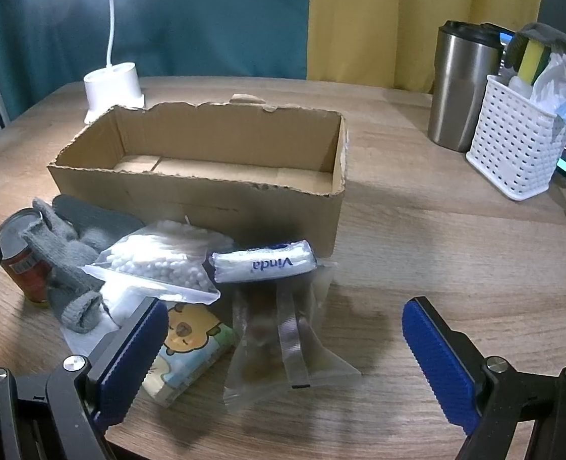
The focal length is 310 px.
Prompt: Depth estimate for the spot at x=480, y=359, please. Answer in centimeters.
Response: I'd estimate 6.9 cm.

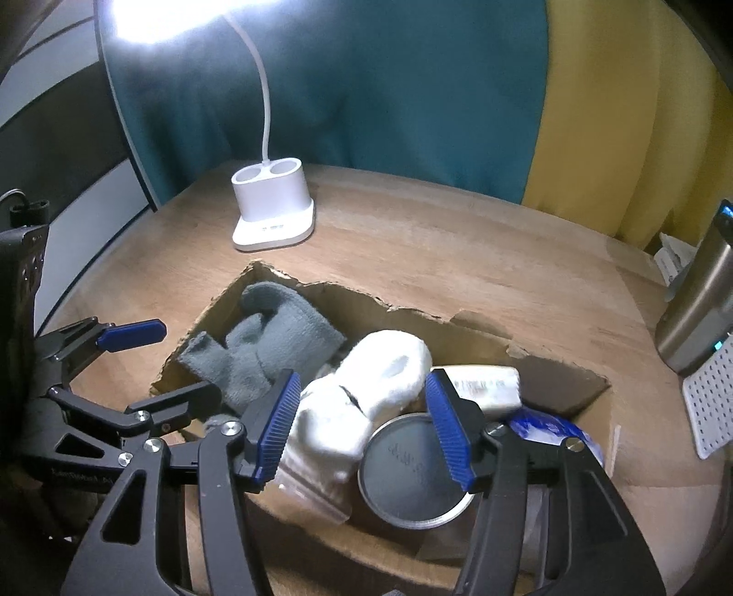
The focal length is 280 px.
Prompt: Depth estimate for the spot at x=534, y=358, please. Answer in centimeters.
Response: I'd estimate 12.9 cm.

